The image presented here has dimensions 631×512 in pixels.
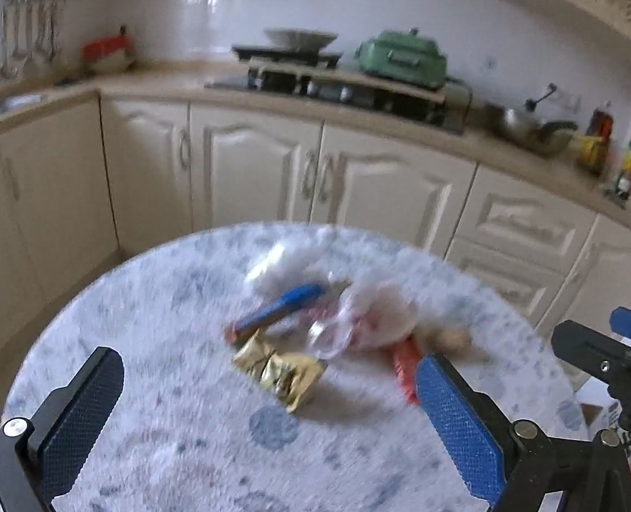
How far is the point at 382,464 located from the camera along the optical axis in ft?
0.83

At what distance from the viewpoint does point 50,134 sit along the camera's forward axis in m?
0.91

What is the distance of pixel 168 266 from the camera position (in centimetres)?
41.6

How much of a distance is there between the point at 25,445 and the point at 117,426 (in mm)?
224

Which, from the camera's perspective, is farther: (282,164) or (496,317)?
(282,164)

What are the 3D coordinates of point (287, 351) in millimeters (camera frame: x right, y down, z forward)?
(-26, 93, 340)

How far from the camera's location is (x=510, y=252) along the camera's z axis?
3.229ft

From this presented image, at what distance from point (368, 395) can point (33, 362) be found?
32.7cm

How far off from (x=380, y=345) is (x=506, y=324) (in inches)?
7.60

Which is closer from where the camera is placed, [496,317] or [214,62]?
[496,317]

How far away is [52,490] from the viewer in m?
0.06

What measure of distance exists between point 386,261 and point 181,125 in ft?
2.94

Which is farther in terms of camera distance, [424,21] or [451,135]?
[424,21]

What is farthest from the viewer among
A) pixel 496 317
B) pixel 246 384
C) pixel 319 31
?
pixel 319 31

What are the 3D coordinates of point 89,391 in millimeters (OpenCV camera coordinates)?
(-64, 39, 82)

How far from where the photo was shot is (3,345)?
92.0 cm

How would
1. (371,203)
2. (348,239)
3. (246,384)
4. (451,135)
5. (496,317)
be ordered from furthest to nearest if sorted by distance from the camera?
(371,203), (451,135), (348,239), (496,317), (246,384)

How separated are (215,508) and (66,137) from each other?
4.152ft

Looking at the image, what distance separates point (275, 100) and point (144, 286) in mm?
737

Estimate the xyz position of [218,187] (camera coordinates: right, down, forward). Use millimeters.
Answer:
(-321, -229, 1159)

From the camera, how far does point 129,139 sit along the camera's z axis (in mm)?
1147

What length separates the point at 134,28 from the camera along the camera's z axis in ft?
4.64

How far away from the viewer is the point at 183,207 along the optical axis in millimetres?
1246
